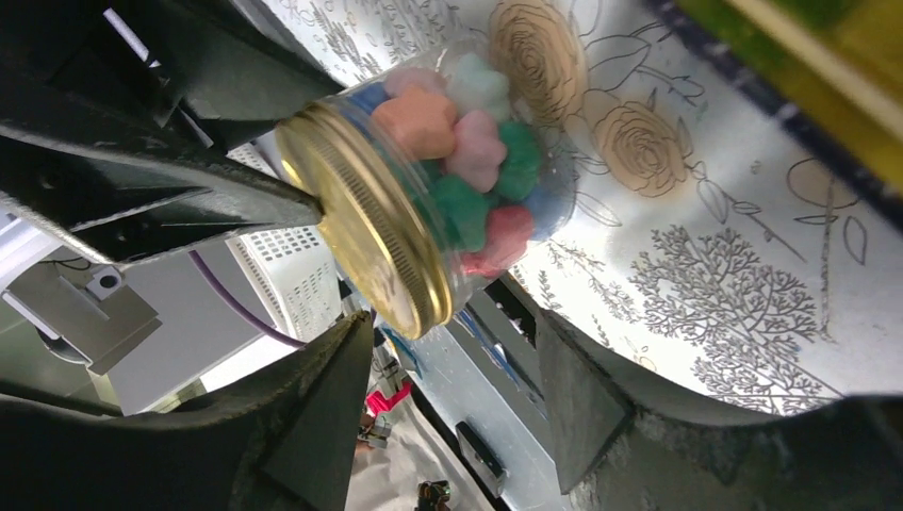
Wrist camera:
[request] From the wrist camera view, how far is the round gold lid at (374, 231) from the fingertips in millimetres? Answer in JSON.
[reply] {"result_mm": 45}
